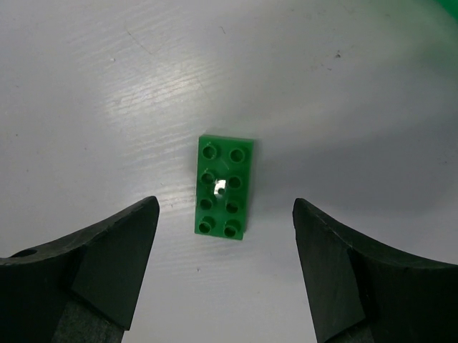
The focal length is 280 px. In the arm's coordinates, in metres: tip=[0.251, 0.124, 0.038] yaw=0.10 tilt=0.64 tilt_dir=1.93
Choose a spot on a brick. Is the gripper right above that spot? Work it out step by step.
Brick: pixel (225, 187)
Going straight down, the gripper lands at: (232, 193)
Error right in the image ≈ -0.004 m
Error up in the image ≈ 0.002 m
Image right, in the arm's axes = (cos(yaw), sin(yaw)) = (cos(0.10), sin(0.10)) = (0.995, 0.100)
Image up, in the arm's axes = (-sin(yaw), cos(yaw)) = (-0.100, 0.995)
Move = error right × image right + error up × image up = -0.004 × (0.995, 0.100) + 0.002 × (-0.100, 0.995) = (-0.004, 0.002) m
Target = tip + move = (0.251, 0.124) + (-0.004, 0.002) = (0.247, 0.126) m
Distance to move = √((-0.004)² + 0.002²) = 0.004 m
Lined up (within 0.02 m)? 0.004 < 0.02, so yes
